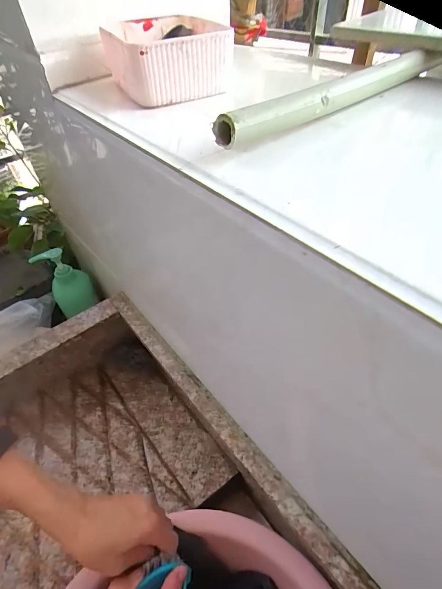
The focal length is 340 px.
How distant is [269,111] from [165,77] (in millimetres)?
120

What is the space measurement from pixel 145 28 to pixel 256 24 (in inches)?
10.26

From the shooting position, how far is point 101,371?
57.6 centimetres

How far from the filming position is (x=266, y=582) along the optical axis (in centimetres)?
40.3

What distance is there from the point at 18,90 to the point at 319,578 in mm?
1029

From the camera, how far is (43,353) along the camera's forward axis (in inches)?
19.18

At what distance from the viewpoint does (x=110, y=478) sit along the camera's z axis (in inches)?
18.15

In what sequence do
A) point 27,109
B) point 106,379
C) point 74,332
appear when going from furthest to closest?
point 27,109 > point 106,379 > point 74,332

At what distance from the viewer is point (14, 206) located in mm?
718

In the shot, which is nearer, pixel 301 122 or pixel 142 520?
pixel 301 122

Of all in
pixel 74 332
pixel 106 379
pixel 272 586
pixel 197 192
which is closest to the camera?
pixel 197 192

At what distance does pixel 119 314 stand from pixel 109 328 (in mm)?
42

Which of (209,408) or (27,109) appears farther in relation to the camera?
(27,109)

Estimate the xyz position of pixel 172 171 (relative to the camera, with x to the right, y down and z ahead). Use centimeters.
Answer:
(-3.2, -8.2, 22.2)

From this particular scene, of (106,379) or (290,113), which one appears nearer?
(290,113)

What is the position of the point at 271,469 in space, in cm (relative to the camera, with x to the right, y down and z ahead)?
(5.5, 19.0, 36.5)

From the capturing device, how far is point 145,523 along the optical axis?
340mm

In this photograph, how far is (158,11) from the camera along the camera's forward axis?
0.348 metres

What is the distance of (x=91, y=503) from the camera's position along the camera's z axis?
13.30 inches

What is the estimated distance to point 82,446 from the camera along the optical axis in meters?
0.490

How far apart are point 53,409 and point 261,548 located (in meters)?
0.355

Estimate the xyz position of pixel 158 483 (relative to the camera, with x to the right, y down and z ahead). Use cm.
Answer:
(-8.7, 26.1, 46.3)

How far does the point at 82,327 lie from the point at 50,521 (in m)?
0.268
